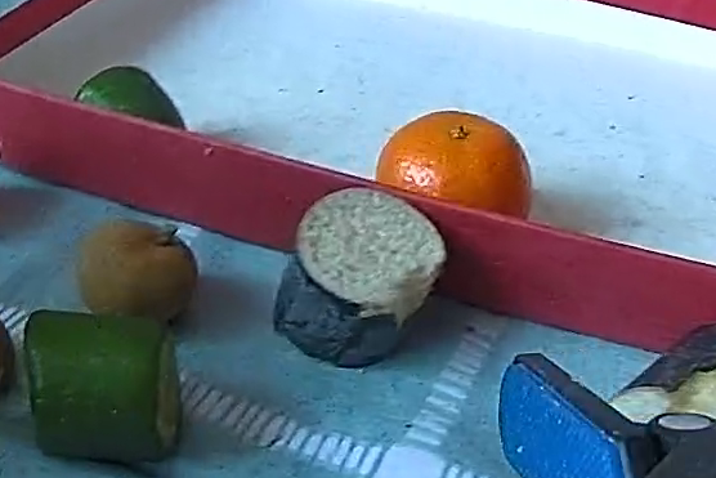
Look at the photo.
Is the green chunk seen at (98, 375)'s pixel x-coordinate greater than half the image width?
no
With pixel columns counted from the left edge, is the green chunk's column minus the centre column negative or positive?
negative
